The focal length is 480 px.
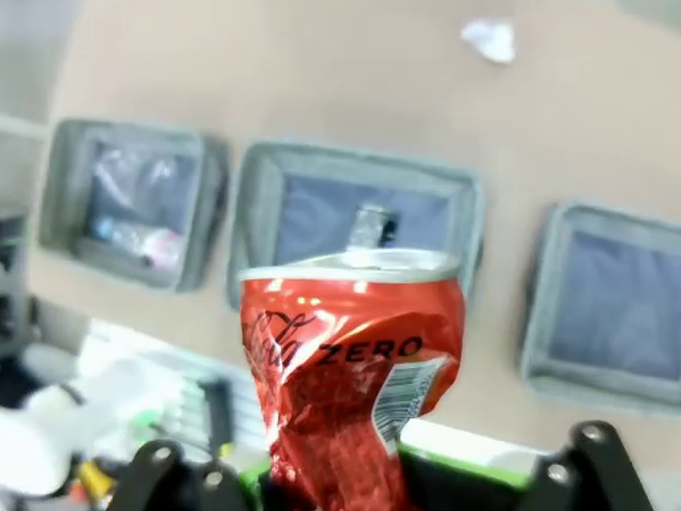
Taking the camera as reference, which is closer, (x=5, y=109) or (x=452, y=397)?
(x=452, y=397)

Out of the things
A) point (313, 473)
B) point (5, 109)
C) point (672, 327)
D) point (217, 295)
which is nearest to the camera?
point (313, 473)

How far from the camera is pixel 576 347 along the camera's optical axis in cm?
55.3

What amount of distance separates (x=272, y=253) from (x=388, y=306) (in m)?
0.55

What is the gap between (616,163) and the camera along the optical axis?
21.19 inches

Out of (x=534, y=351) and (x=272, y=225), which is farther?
(x=272, y=225)

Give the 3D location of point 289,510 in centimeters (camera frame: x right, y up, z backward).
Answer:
(-1.3, -6.3, -10.9)

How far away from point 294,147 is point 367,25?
204 millimetres

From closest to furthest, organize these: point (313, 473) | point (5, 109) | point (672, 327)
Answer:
1. point (313, 473)
2. point (672, 327)
3. point (5, 109)

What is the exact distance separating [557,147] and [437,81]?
0.17m

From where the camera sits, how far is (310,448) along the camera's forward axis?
105mm

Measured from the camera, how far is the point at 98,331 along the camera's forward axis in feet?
2.98

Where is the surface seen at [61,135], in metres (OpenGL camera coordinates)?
(-0.435, 0.192, -0.659)

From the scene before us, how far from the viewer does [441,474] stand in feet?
0.34

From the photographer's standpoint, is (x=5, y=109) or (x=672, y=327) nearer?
(x=672, y=327)

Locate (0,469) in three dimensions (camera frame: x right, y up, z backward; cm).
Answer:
(-47.5, -28.9, -50.9)

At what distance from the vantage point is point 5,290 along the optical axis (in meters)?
1.61

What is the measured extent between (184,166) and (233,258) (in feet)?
0.60

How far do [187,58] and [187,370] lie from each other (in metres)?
0.54

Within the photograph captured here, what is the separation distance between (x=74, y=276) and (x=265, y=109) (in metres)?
0.43

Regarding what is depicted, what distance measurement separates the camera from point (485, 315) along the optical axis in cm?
58.5

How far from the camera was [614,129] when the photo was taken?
0.54 meters

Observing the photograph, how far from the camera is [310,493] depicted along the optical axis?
0.335ft
